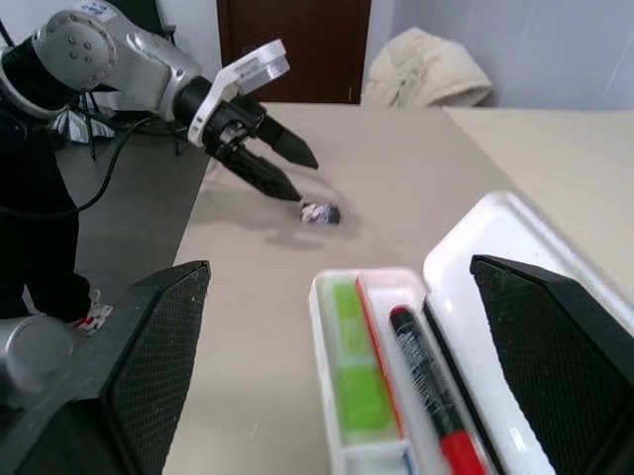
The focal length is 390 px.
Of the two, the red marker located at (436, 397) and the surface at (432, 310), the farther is the surface at (432, 310).
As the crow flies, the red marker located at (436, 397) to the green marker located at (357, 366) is 5 cm.
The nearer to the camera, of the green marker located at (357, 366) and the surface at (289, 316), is the green marker located at (357, 366).
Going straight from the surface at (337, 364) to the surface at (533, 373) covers 19 cm.
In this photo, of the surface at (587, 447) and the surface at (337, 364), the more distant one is the surface at (337, 364).
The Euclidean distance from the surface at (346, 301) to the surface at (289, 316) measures 4 cm.
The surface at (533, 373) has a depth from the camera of 8 cm.
